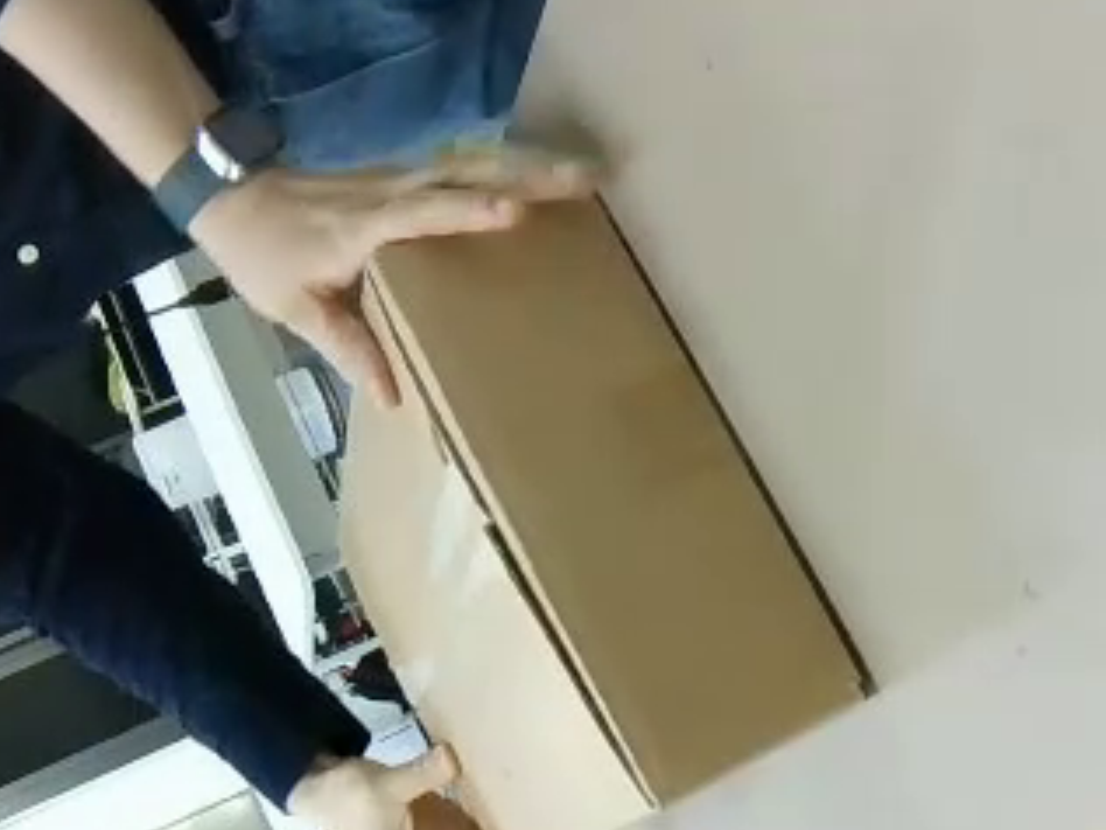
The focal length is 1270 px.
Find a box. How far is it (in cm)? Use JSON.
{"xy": [596, 607], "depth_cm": 46.3}
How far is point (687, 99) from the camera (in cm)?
43.7
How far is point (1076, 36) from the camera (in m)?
0.282
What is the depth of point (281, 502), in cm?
184.0
